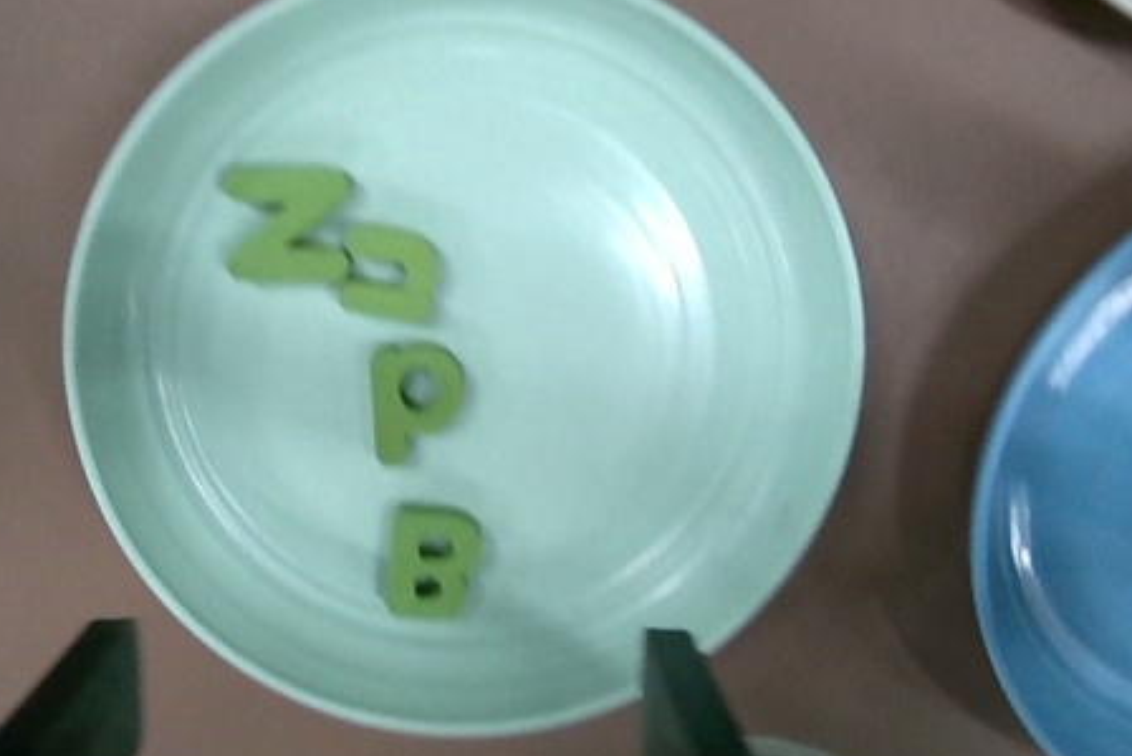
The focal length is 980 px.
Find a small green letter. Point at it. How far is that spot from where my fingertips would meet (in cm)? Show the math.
Where the fingertips would meet: at (391, 684), depth ≈ 16.4 cm
Small green letter: at (435, 549), depth ≈ 26.7 cm
Ahead = object depth - fingertip depth = 26.7 - 16.4 = 10.3 cm
Right of the fingertips ≈ 0.6 cm
Down from the fingertips ≈ 0.2 cm
Straight-line distance = sqrt(ahead^2 + right^2 + down^2) = sqrt(10.3^2 + 0.6^2 + 0.2^2) = 10.3 cm
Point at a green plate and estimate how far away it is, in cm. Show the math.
Location: (650, 317)
Edges: (66, 343), (862, 343)
Apparent size = 862 - 66 = 796 px
Actual size ≈ 19.3 cm
Distance = focal length * actual size / apparent size = 980 * 19.3 / 796 = 23.8 cm
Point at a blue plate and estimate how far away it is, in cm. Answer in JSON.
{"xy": [1115, 479], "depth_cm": 26.4}
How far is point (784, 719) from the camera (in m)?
0.284
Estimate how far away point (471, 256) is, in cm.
25.6
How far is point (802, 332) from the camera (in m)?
0.243
